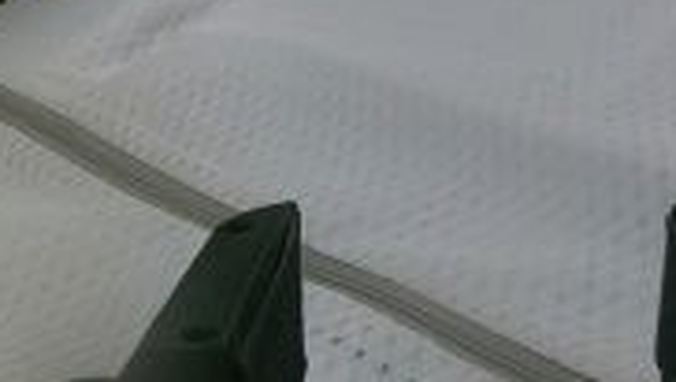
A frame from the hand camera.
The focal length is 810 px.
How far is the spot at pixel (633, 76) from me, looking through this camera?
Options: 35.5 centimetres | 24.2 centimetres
24.2 centimetres
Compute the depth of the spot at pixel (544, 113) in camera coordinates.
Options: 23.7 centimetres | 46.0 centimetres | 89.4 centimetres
23.7 centimetres
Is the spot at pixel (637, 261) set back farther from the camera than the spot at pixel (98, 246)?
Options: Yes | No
No
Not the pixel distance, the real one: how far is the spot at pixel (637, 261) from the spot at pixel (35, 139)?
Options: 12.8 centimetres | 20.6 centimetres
20.6 centimetres
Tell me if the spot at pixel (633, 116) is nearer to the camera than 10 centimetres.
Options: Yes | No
No
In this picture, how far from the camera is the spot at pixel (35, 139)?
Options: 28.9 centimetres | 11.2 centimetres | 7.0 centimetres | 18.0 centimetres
28.9 centimetres
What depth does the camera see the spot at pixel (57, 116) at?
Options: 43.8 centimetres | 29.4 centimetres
29.4 centimetres
